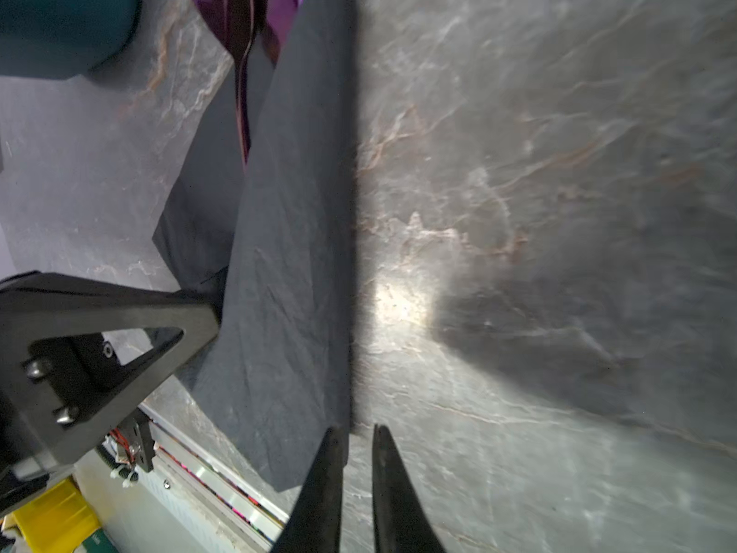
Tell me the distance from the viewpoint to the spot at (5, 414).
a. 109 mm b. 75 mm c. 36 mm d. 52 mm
a
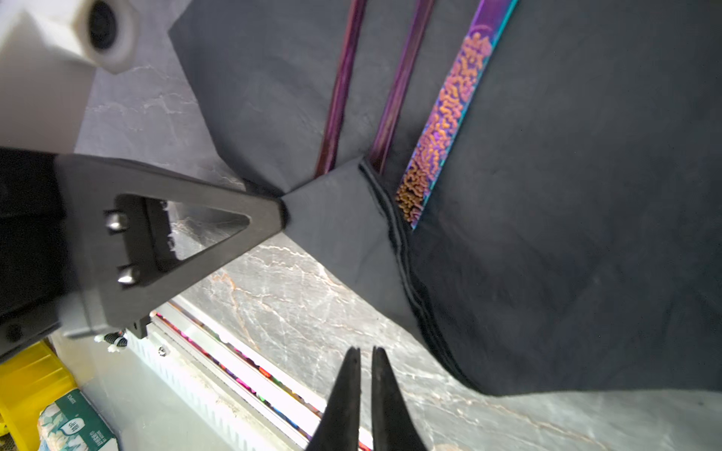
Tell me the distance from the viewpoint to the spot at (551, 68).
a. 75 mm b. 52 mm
a
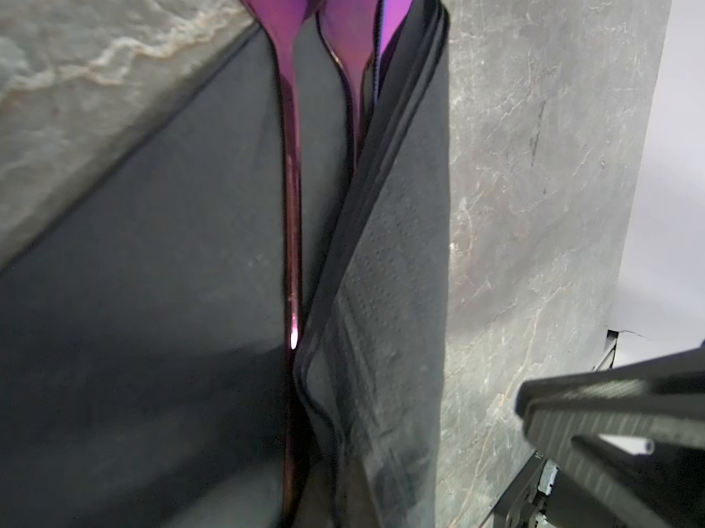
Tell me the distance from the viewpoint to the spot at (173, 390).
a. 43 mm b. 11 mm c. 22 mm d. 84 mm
d
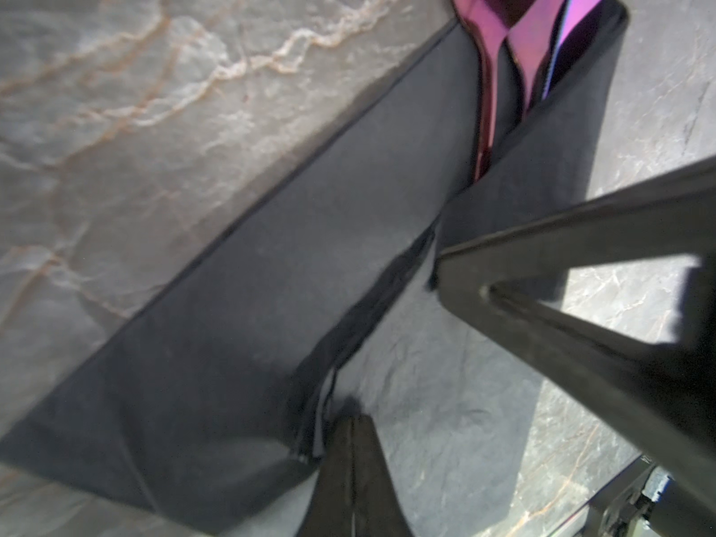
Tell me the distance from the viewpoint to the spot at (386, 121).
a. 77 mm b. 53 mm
a
